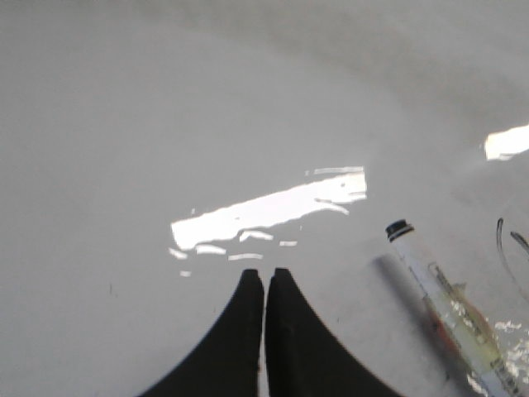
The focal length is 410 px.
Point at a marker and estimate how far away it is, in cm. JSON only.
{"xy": [467, 334], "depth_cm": 21.3}
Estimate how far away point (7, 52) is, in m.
0.291
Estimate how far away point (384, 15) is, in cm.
40.3
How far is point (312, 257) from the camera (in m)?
0.241
